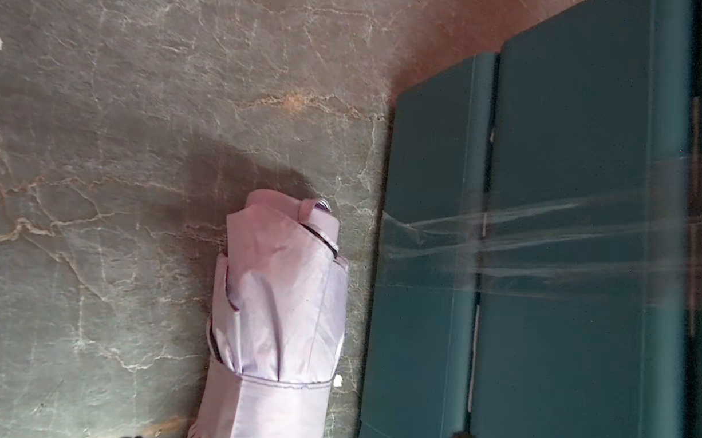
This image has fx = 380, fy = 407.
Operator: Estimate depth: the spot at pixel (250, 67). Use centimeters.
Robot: 21.5
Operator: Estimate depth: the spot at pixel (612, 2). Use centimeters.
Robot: 17.5
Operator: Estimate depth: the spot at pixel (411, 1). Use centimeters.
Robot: 30.0
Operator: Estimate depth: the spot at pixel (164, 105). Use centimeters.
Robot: 18.4
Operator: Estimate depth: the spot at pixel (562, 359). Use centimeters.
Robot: 16.0
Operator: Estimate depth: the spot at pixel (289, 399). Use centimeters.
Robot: 15.5
